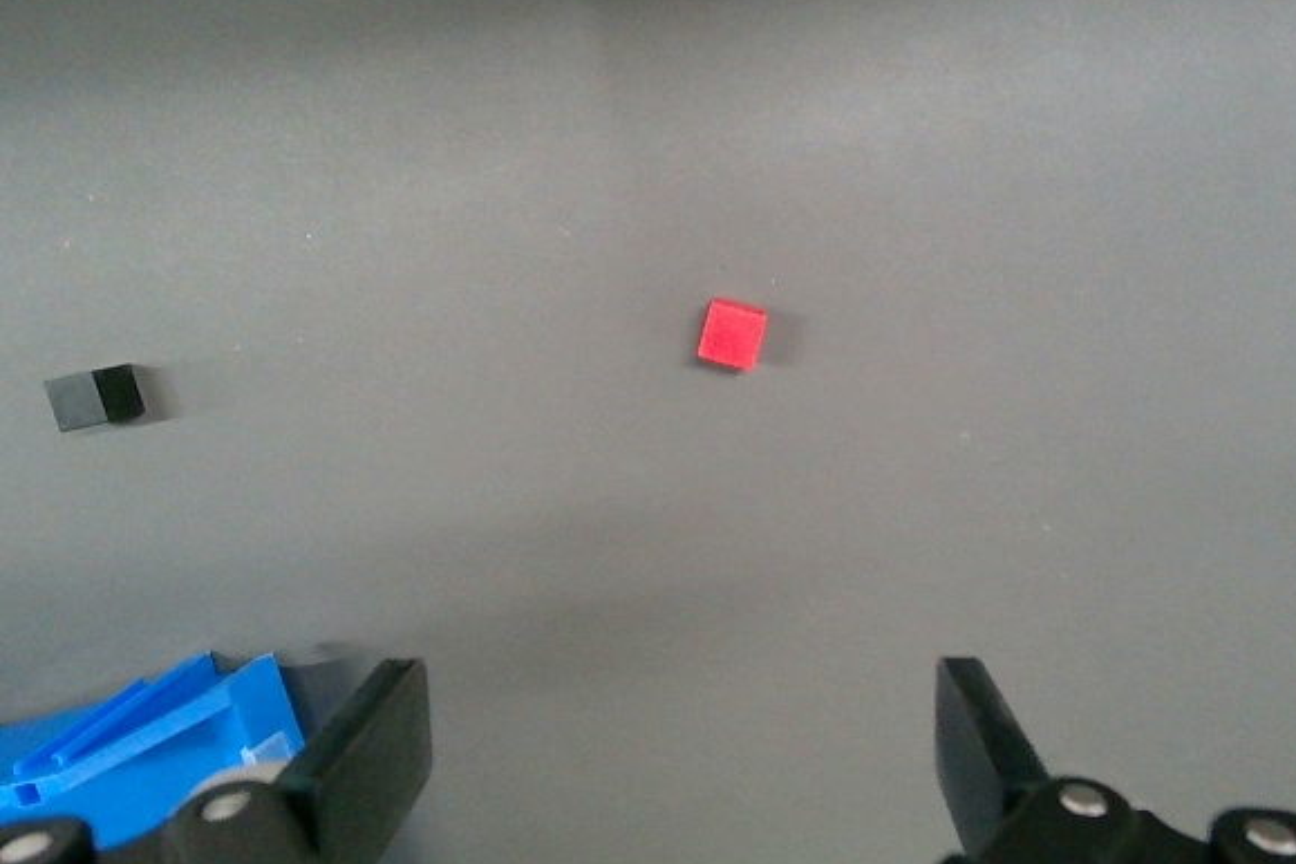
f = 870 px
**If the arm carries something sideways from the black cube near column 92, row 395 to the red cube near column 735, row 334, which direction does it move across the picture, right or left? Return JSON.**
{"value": "right"}

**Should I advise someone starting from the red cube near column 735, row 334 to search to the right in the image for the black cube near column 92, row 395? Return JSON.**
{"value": "no"}

